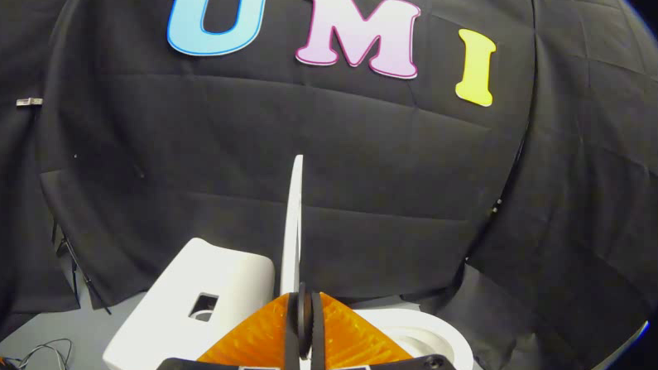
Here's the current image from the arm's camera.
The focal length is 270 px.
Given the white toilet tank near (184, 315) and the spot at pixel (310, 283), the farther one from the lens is the spot at pixel (310, 283).
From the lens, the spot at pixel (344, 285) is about 1081 millimetres away.
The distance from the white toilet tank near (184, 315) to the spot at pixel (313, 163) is 635 millimetres.
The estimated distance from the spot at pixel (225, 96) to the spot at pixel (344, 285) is 966 millimetres.
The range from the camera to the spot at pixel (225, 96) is 723 millimetres.
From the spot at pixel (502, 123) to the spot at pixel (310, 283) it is 1075 millimetres.
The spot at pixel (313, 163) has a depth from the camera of 842 millimetres.
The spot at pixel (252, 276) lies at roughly 473 millimetres from the camera.
